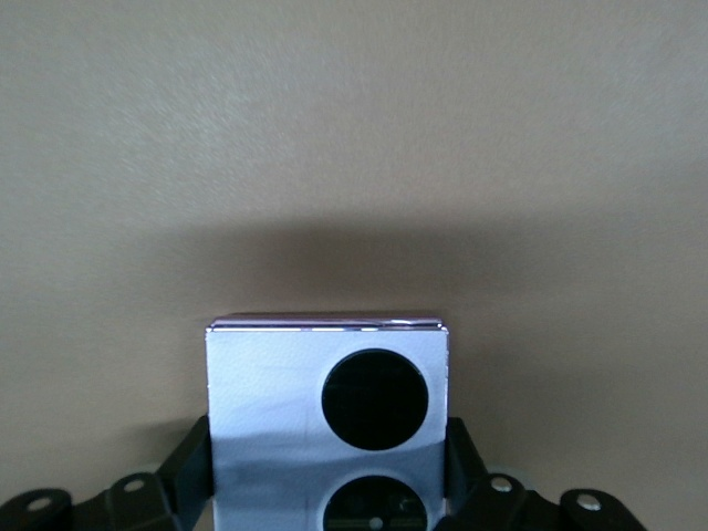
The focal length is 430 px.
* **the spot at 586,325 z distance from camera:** 15.7cm
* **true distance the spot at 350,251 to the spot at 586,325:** 9.2cm
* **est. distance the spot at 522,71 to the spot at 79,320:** 16.5cm
